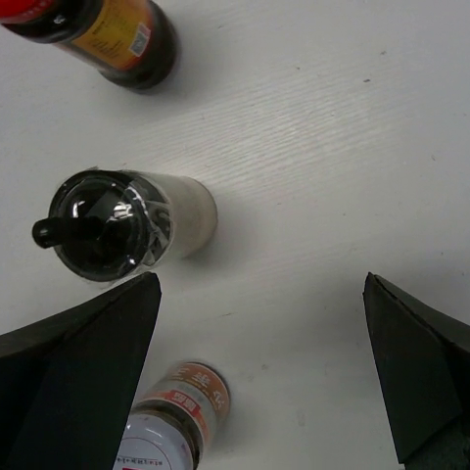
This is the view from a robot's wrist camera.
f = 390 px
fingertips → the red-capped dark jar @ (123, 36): 7.4 inches
